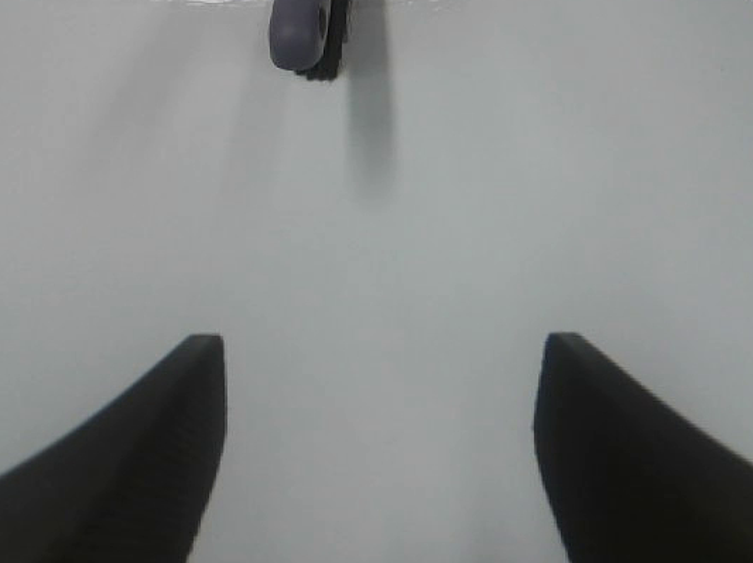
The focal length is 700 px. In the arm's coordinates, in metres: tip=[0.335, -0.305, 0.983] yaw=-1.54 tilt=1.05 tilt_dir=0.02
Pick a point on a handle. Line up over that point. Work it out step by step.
Handle: at (298, 28)
Going straight down, the gripper lands: below the image
Gap right in the image ≈ -0.034 m
Gap up in the image ≈ 0.235 m
Image right, in the arm's axes = (cos(yaw), sin(yaw)) = (cos(-1.54), sin(-1.54)) = (0.031, -1.000)
Image up, in the arm's axes = (-sin(yaw), cos(yaw)) = (1.000, 0.031)
Move = gap right · image right + gap up · image up = -0.034 · (0.031, -1.000) + 0.235 · (1.000, 0.031) = (0.234, 0.041) m
New position = tip + move = (0.335, -0.305) + (0.234, 0.041) = (0.569, -0.264) m
Length of the move = √(0.234² + 0.041²) = 0.238 m
Lined up before the move (within 0.02 m)? 0.238 ≥ 0.02, so no
